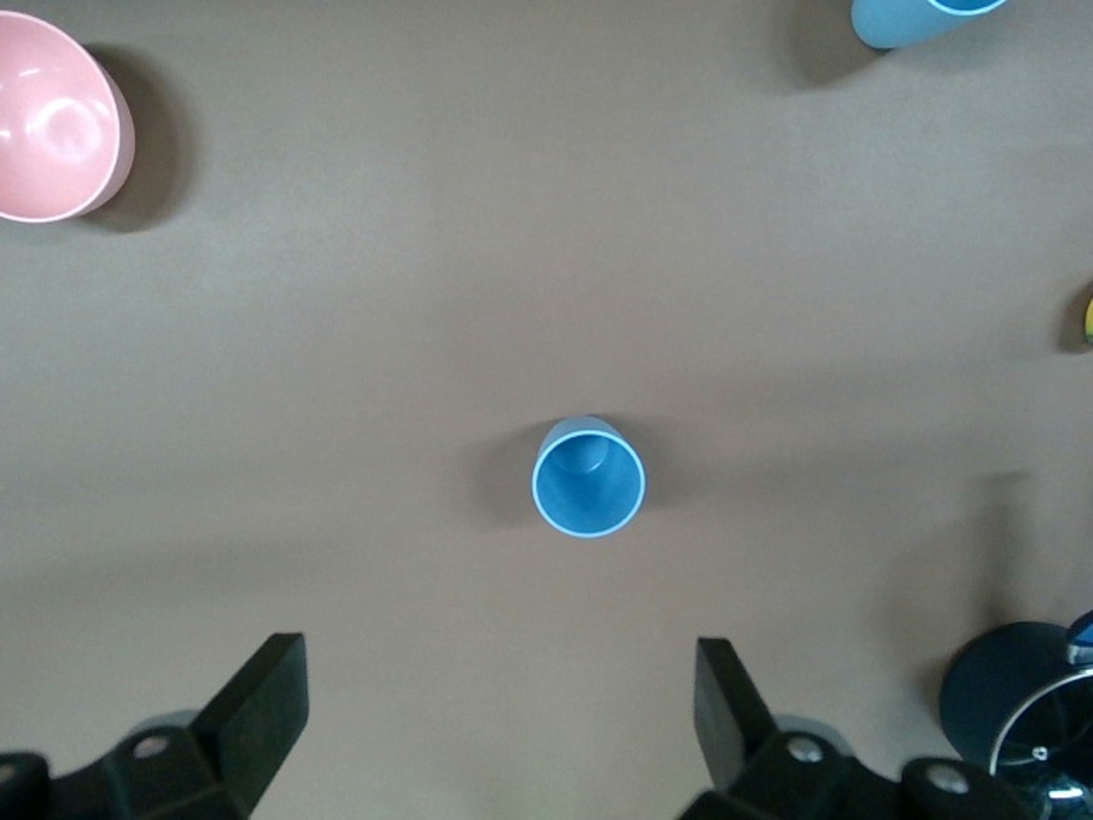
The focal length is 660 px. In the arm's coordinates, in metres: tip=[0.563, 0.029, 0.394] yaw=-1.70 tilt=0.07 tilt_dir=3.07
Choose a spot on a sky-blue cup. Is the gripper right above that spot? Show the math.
Sky-blue cup: pixel (590, 474)
Where the gripper would land: (531, 398)
Gap right in the picture ≈ 0.049 m
Gap up in the picture ≈ -0.064 m
Picture right, in the arm's axes = (cos(yaw), sin(yaw)) = (cos(-1.70), sin(-1.70)) = (-0.129, -0.992)
Picture up, in the arm's axes = (-sin(yaw), cos(yaw)) = (0.992, -0.129)
Move = gap right × picture right + gap up × picture up = 0.049 × (-0.129, -0.992) + (-0.064) × (0.992, -0.129) = (-0.070, -0.040) m
Goal = tip + move = (0.563, 0.029) + (-0.070, -0.040) = (0.493, -0.011) m
Length of the move = √((-0.070)² + (-0.040)²) = 0.081 m
Lined up (within 0.02 m)? 0.081 ≥ 0.02, so no
